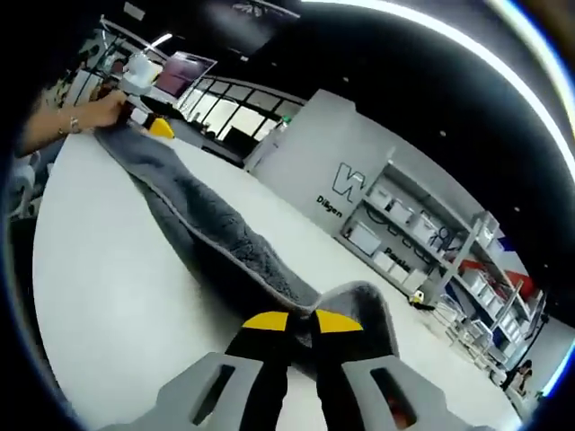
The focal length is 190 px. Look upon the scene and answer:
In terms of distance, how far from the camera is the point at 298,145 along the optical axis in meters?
2.888

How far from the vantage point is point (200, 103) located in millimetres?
4334

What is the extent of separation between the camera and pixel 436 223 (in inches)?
91.77

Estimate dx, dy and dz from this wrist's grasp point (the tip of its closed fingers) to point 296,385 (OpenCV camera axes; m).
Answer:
(-0.013, 0.073, -0.017)

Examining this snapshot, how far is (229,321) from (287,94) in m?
4.583

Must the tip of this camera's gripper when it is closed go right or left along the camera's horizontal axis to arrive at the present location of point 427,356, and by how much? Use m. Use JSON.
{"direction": "right", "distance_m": 0.294}

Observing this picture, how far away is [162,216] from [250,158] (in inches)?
107.45

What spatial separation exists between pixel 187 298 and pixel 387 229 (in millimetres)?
2794

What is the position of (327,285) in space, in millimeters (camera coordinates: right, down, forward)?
(56, 120, 358)

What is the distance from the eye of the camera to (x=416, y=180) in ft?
6.397

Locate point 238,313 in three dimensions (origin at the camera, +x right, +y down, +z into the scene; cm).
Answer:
(-5.2, 7.7, 14.4)

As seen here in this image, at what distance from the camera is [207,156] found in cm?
82.8

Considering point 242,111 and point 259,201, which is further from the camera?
point 242,111

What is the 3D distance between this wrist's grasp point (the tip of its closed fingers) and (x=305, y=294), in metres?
0.133

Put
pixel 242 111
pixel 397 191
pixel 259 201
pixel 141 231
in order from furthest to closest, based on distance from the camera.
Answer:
pixel 242 111 → pixel 397 191 → pixel 259 201 → pixel 141 231

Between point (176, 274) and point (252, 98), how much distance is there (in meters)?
5.032

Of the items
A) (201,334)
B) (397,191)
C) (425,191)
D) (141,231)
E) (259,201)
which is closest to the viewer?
(201,334)

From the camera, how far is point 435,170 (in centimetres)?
234.2

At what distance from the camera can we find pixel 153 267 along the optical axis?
125 millimetres

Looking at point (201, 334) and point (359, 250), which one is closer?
point (201, 334)

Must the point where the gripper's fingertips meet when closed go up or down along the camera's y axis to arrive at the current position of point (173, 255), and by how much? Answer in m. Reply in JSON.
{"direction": "up", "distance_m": 0.024}

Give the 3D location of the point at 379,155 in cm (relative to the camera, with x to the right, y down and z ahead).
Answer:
(124.8, -106.5, 262.6)

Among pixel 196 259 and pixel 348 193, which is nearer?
pixel 196 259

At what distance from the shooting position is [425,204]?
2.307 metres

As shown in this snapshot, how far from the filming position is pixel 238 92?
3.996 m

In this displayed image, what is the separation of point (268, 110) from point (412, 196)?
349.3cm

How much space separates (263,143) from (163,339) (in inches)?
114.54
